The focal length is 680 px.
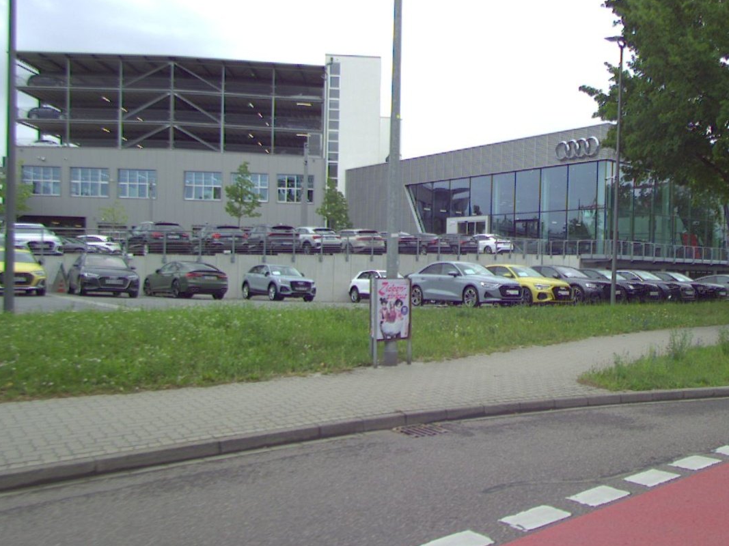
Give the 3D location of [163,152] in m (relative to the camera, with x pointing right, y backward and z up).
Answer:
(-21.41, -76.20, 12.49)

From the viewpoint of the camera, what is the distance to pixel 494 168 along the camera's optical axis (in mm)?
55958

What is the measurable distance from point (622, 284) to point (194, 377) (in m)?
19.3

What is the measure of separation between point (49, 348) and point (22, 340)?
509 millimetres

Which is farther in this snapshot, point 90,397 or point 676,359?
point 676,359

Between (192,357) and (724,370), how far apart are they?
24.8ft

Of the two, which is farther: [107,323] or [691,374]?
[107,323]

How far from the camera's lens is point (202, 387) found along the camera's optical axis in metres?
8.19

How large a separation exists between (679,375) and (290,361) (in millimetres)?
5470

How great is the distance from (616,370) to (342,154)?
67.8m

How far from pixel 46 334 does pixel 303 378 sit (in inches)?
133

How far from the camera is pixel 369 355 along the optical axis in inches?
410

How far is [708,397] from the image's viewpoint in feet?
27.3

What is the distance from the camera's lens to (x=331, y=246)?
3462 centimetres

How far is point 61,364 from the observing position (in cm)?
812

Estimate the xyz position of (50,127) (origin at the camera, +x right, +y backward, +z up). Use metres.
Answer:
(-35.31, -81.51, 15.87)

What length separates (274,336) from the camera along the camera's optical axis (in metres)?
10.5

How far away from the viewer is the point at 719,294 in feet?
86.3

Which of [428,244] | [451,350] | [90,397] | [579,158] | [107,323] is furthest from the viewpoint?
[579,158]

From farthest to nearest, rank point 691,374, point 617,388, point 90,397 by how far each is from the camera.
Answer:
1. point 691,374
2. point 617,388
3. point 90,397

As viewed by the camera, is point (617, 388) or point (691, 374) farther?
point (691, 374)

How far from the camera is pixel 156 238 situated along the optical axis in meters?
29.4

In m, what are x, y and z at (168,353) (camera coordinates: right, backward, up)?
(-2.50, -9.08, -1.01)
